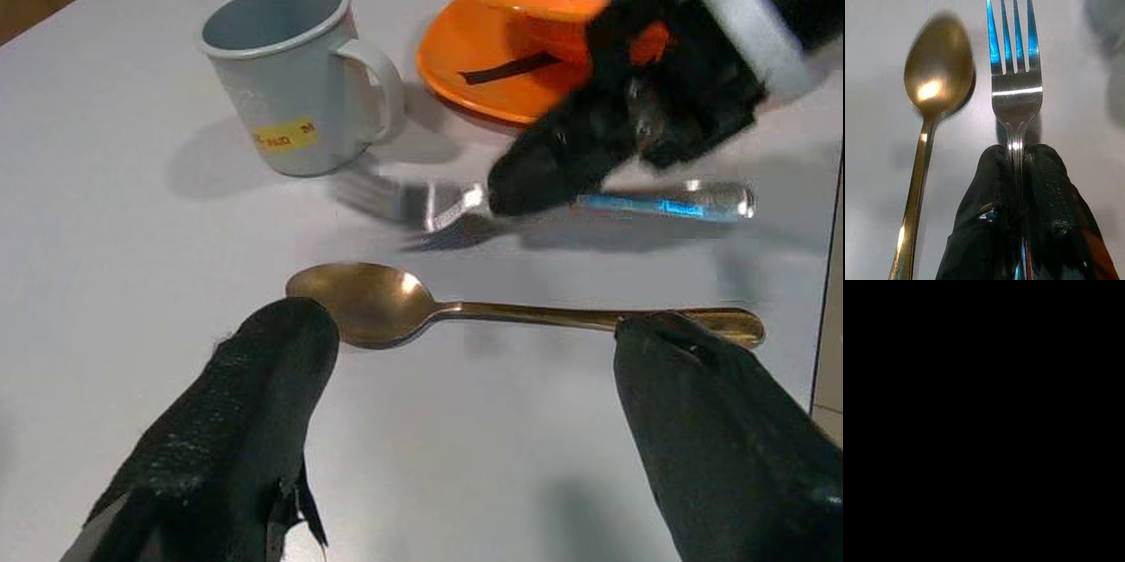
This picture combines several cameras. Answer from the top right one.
1. which of the silver fork seen at column 1016, row 100 and point column 1084, row 66 does the camera see from farther away
Use a full sentence.
Between the silver fork seen at column 1016, row 100 and point column 1084, row 66, the more distant from the lens is point column 1084, row 66.
2. which of point column 1116, row 208 and point column 869, row 94 does the camera see from farther away
Use a full sentence.
Between point column 1116, row 208 and point column 869, row 94, the more distant from the lens is point column 869, row 94.
3. which of point column 1016, row 158 and point column 914, row 170 does the camera see from farther away
Use a full sentence.
Between point column 1016, row 158 and point column 914, row 170, the more distant from the lens is point column 914, row 170.
